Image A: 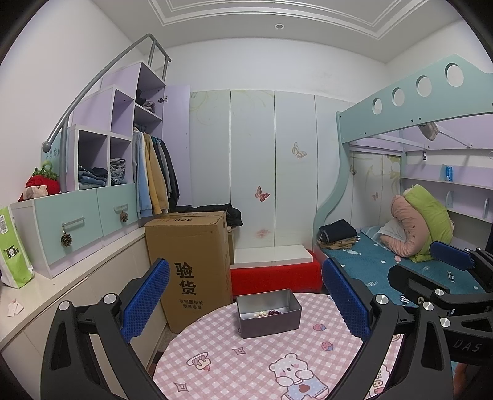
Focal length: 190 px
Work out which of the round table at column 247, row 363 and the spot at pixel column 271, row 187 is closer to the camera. The round table at column 247, row 363.
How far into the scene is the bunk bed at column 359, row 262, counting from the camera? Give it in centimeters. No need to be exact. Around 118 centimeters.
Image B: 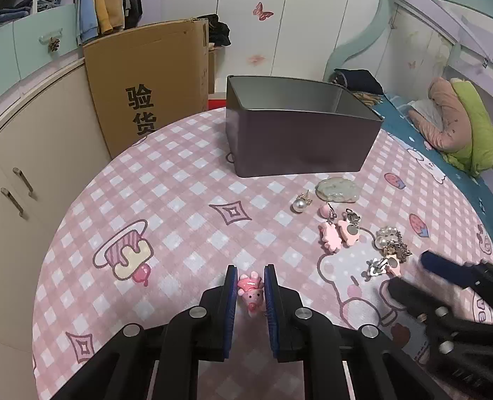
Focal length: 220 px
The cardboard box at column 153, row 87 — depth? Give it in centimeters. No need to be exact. Around 66 centimeters.
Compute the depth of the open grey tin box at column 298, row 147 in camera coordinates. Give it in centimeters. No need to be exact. Around 18 centimeters.
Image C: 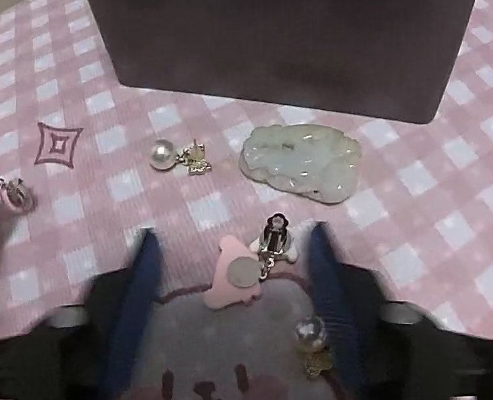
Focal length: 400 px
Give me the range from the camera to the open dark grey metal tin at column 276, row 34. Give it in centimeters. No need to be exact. Around 13 centimeters.
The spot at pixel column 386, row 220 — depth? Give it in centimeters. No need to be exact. Around 13 centimeters.
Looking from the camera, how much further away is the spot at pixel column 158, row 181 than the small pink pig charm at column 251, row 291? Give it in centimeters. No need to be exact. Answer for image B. Around 7 centimeters.
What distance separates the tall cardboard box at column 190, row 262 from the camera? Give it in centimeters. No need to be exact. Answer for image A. Around 99 centimeters.
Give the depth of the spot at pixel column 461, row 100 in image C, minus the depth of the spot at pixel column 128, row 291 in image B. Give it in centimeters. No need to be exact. 3 centimeters.
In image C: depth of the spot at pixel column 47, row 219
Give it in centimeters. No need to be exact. Around 14 centimeters.
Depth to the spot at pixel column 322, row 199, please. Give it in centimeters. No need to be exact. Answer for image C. Around 14 centimeters.
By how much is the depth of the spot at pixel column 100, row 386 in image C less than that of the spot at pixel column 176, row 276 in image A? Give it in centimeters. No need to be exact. 94 centimeters.
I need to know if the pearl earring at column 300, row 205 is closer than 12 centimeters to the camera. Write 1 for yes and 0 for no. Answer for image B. 0
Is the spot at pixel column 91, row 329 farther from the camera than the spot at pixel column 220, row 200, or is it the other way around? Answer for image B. The spot at pixel column 220, row 200.
